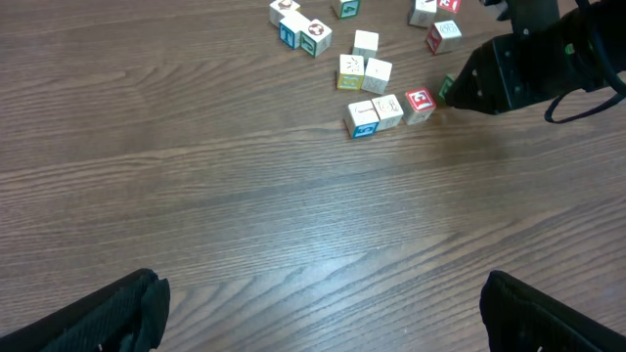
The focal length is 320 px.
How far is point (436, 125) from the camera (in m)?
0.406
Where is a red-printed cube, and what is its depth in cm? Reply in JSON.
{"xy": [421, 106], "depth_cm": 37.8}
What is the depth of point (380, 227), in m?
0.348
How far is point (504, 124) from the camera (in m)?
0.415
